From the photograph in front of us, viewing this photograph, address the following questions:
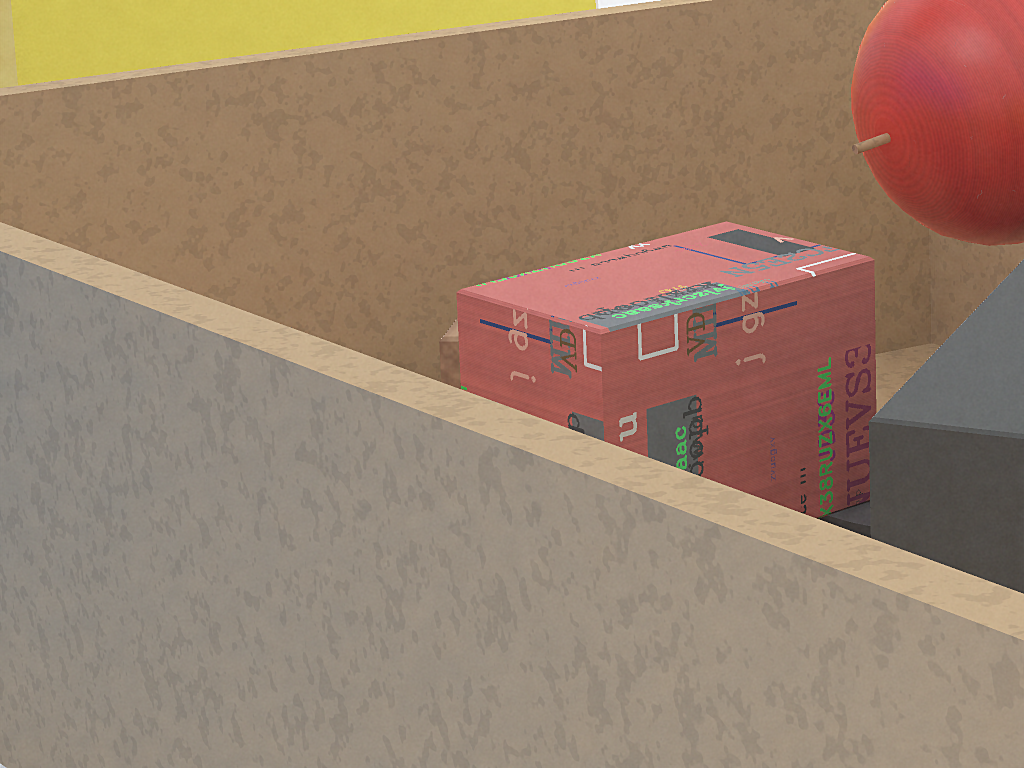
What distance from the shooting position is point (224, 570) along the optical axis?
67.0 cm

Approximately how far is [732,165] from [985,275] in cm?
8.8

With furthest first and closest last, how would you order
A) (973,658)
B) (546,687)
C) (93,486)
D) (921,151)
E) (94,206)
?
1. (94,206)
2. (921,151)
3. (93,486)
4. (546,687)
5. (973,658)

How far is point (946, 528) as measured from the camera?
743 millimetres

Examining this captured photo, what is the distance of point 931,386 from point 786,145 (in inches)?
12.96

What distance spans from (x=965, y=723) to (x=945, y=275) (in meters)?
0.646

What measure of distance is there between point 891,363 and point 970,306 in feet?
0.100

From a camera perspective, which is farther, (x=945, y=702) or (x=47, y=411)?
(x=47, y=411)

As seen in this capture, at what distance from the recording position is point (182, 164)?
3.200 ft

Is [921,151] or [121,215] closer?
[921,151]

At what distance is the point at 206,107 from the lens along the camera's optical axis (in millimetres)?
976

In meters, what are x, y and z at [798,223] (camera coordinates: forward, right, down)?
(1.086, 0.087, -0.049)

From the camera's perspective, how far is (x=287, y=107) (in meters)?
0.989

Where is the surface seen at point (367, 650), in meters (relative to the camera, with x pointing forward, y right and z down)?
(0.623, -0.025, 0.047)

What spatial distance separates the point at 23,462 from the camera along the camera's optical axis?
0.749 metres

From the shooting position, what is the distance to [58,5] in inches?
73.11

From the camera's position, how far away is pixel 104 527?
0.716 meters
